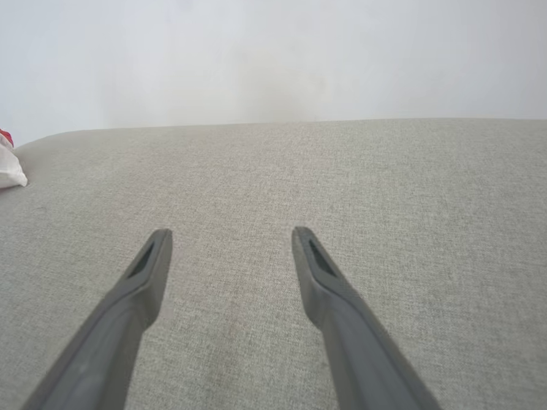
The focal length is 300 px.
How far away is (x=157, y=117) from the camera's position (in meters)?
0.670

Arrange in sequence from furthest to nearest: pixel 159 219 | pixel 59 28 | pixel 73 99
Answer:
pixel 73 99
pixel 59 28
pixel 159 219

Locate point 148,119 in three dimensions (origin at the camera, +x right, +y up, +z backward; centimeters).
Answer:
(-29.0, 19.9, -67.7)

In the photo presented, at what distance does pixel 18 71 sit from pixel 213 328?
0.911 metres

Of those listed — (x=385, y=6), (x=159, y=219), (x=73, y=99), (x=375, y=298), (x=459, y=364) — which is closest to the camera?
(x=459, y=364)

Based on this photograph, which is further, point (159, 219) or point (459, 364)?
point (159, 219)

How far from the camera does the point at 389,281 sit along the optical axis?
0.168 metres

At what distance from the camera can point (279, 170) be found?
27.6 centimetres

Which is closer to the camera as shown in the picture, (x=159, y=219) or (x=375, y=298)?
(x=375, y=298)

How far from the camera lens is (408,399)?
2.19 inches

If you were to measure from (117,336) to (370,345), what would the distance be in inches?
2.30

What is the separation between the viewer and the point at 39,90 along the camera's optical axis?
2.327 ft

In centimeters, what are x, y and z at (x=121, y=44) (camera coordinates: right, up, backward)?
(-31.2, 33.0, -60.1)

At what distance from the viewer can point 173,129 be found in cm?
41.7

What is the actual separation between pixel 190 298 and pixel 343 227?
0.110 metres

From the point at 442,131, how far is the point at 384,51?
0.854ft

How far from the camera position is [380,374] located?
2.42 inches

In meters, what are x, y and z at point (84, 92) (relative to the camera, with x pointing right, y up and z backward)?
(-0.450, 0.270, -0.681)

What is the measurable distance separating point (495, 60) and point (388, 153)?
0.346 meters

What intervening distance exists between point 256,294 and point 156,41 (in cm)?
59.7

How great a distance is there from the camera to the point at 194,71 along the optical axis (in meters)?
0.595

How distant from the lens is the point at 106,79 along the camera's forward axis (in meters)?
0.650

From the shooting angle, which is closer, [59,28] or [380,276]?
[380,276]
